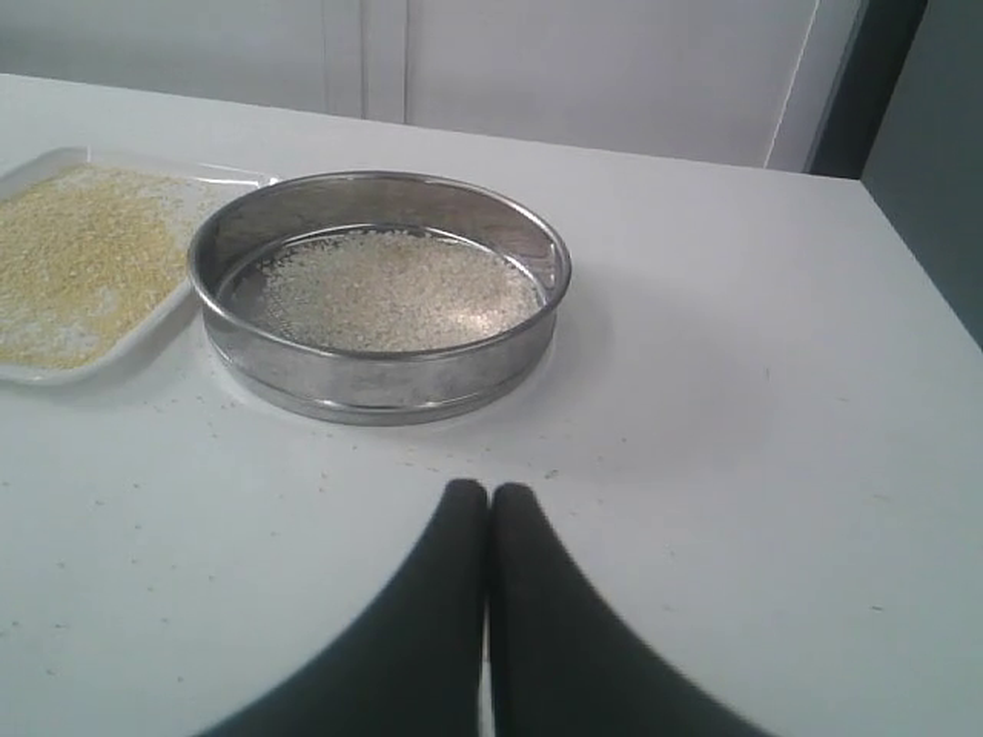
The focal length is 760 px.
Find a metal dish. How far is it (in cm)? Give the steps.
Pixel: (354, 387)
Edge pixels: (201, 298), (561, 298)
Span in the image = 561 − 201 = 360 px
Actual span ≈ 17.9 cm
Distance from the camera = focal length × actual span ÷ span in the image = 760 × 17.9 ÷ 360 = 37.8 cm
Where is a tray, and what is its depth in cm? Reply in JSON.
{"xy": [203, 188], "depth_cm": 56.0}
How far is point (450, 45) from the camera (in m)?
1.02
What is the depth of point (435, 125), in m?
1.09
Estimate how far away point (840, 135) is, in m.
1.03
